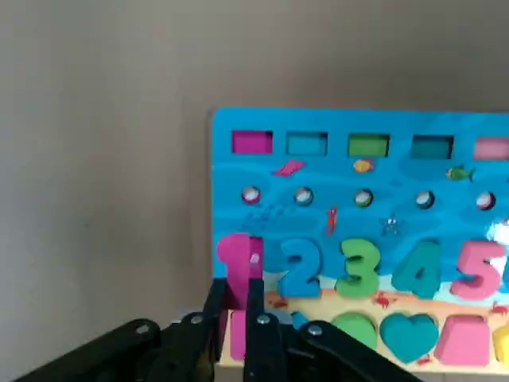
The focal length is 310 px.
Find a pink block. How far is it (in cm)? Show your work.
Pixel: (464, 341)
Edge pixels: (439, 339), (489, 341)
Span in the image = sqrt((489 - 439)**2 + (341 - 339)**2) = 50 px
Actual span ~ 2.9 cm
Distance from the camera = focal length * actual span / span in the image = 310 * 2.9 / 50 = 18.0 cm
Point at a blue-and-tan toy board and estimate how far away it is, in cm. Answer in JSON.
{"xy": [371, 212], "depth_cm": 18.0}
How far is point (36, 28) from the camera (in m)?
0.179
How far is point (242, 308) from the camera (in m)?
0.146
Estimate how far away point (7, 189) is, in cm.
20.0
